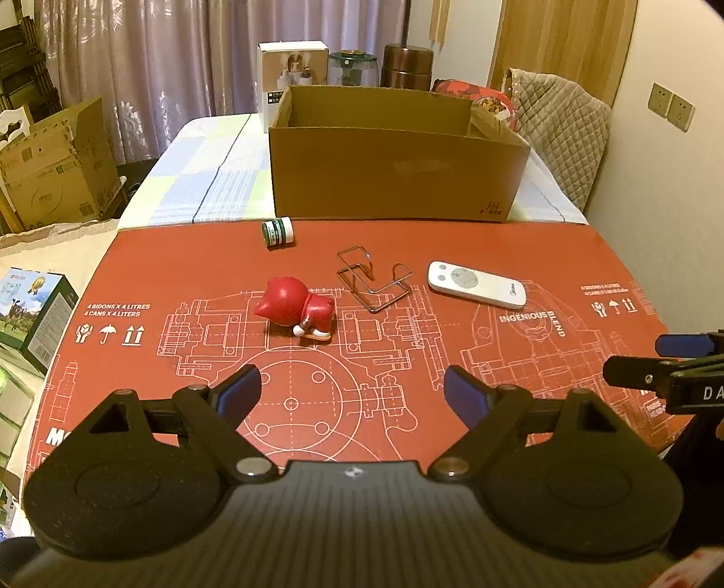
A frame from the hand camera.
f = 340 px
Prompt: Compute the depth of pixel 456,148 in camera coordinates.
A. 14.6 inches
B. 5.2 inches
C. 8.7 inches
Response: A

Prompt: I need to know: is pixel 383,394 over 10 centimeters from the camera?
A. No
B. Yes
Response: B

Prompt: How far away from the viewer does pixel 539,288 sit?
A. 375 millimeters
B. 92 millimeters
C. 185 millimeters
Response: A

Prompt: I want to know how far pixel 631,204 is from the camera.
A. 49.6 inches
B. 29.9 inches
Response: B

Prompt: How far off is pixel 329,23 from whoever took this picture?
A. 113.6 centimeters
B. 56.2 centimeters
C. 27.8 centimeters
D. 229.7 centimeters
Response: A

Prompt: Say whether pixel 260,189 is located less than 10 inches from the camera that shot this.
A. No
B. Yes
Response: A

